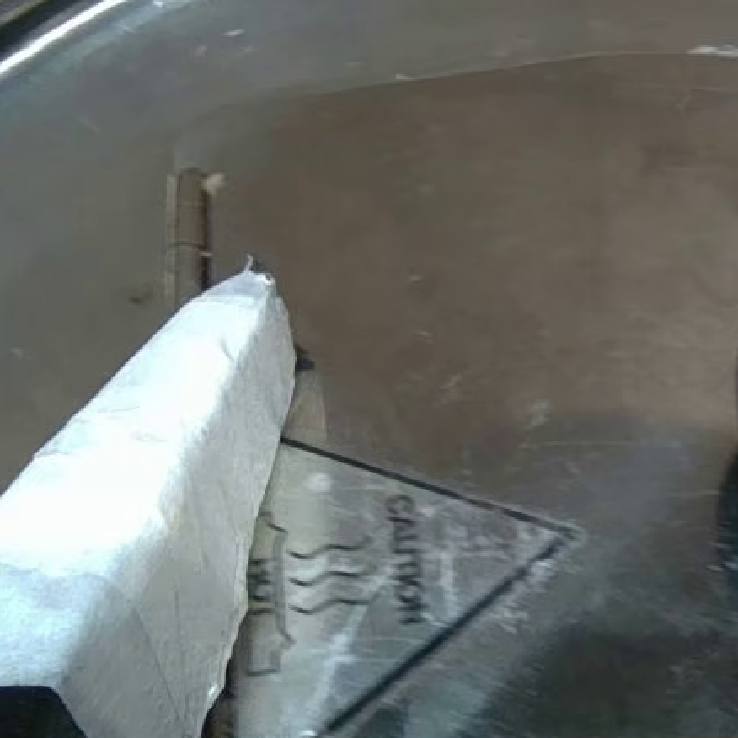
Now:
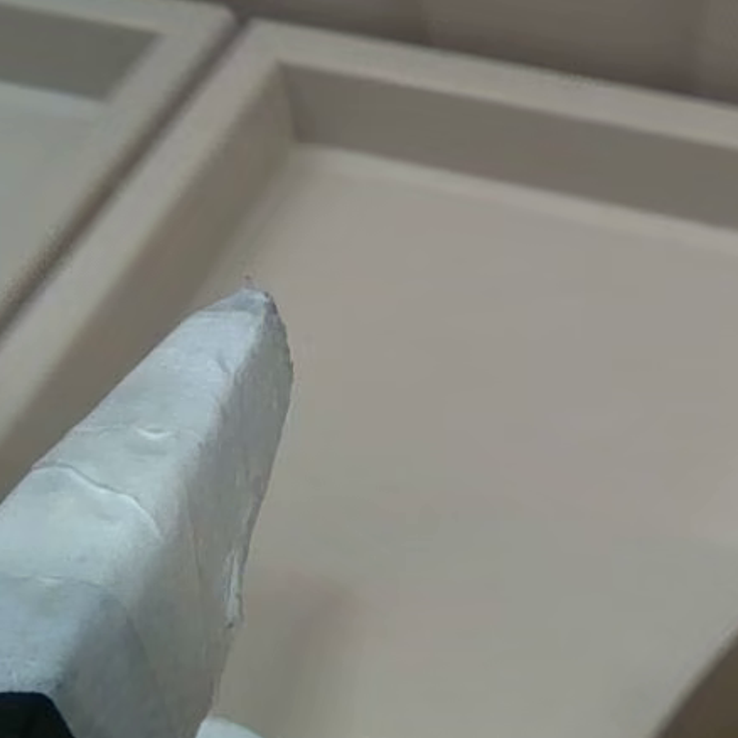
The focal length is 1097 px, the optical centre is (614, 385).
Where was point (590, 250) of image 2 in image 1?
out of view
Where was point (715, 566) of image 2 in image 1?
out of view
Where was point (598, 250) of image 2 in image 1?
out of view
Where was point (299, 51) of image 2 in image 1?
out of view
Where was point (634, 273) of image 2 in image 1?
out of view
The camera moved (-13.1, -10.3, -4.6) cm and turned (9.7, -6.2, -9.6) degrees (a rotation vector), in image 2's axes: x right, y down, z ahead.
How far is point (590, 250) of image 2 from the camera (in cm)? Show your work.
Match in image 1: out of view, so can't triangulate
Depth ≈ 30.1 cm
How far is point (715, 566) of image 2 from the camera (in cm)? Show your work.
Match in image 1: out of view, so can't triangulate
Depth ≈ 24.0 cm
